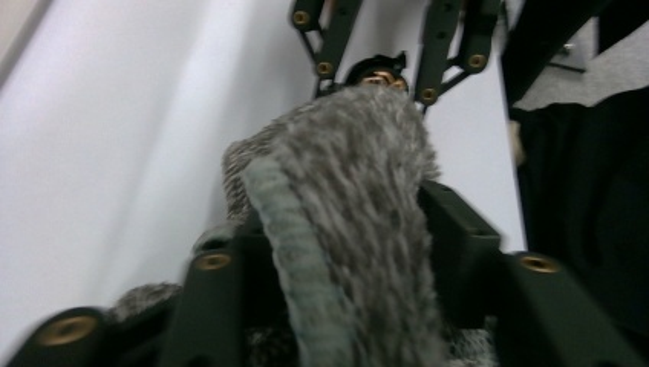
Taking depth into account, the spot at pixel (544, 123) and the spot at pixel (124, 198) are 37.1 centimeters apart.
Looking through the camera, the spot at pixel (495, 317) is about 7.2 centimeters away.
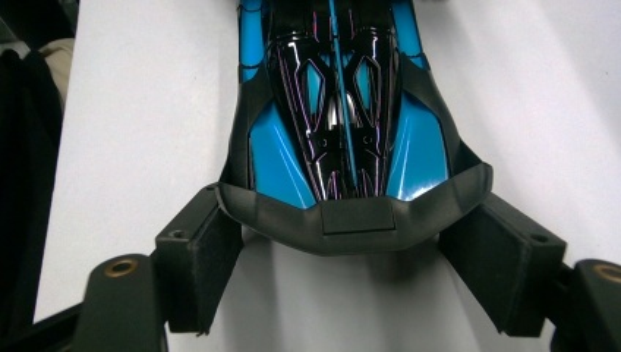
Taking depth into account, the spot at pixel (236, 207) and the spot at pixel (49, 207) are 18.3 centimeters apart.
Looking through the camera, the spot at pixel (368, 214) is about 6.5 centimeters away.
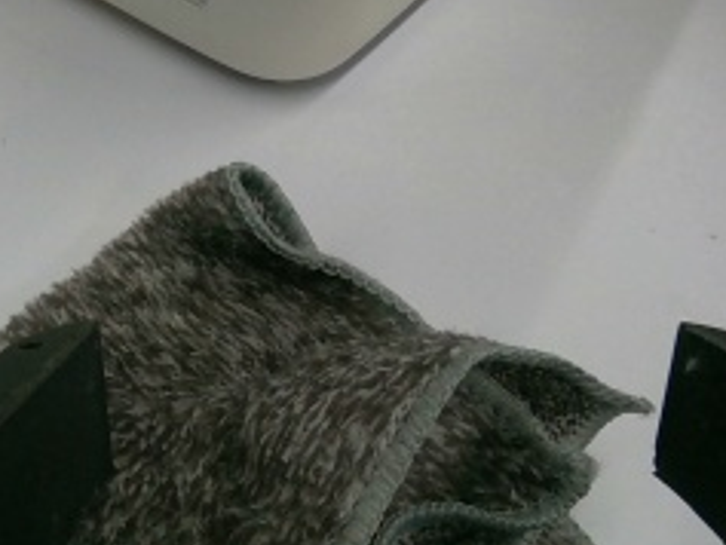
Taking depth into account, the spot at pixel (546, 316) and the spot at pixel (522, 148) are 6.9 centimeters apart.
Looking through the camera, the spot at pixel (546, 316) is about 19.6 centimeters away.
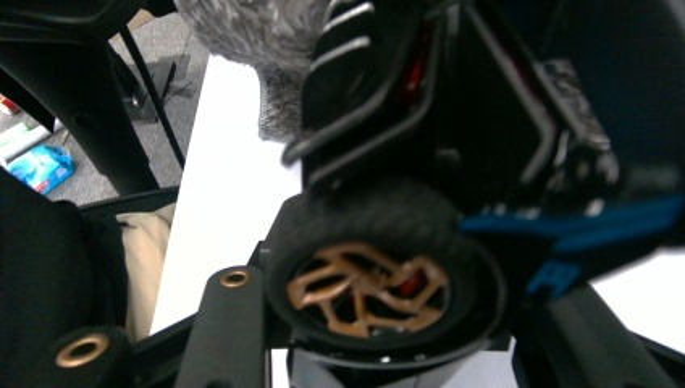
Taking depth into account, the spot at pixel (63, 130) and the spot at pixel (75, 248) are 123.3 centimeters apart.
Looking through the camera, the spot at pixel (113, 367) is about 5.2 centimeters away.
